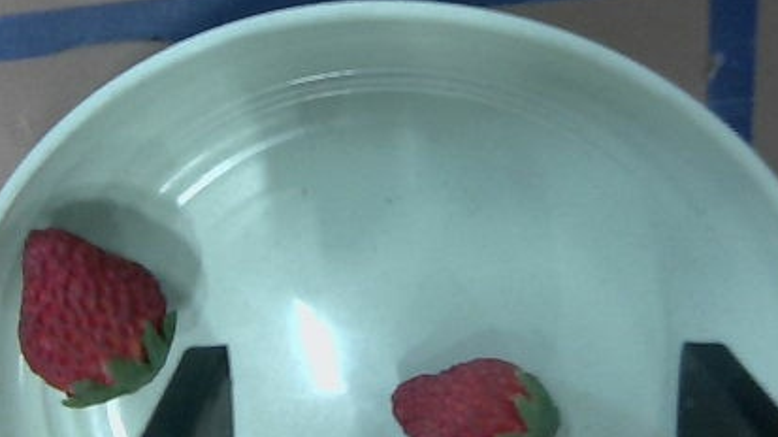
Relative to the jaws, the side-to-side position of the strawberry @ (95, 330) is 0.075 m to the left.
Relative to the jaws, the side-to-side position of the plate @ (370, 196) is 0.017 m to the left.
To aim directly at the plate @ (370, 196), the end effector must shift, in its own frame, up.
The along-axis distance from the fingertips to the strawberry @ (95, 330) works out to 0.025 m.
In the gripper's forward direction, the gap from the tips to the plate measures 0.039 m.
